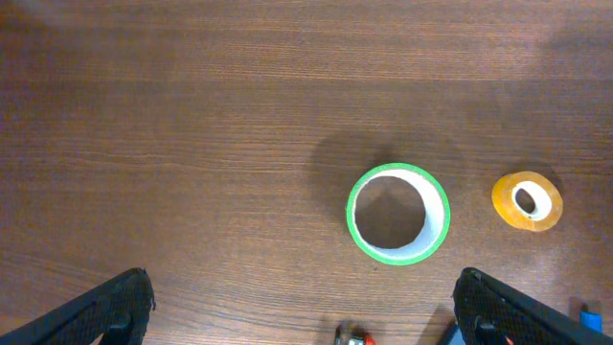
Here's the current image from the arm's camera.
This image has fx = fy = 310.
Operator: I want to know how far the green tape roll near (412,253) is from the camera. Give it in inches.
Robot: Its depth is about 10.8 inches.
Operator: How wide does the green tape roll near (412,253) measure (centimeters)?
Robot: Roughly 8.8 centimeters.
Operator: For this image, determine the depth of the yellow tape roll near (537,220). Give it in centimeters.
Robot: It's 29.1 centimeters away.
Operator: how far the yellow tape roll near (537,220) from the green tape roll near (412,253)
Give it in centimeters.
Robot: approx 12.9 centimeters
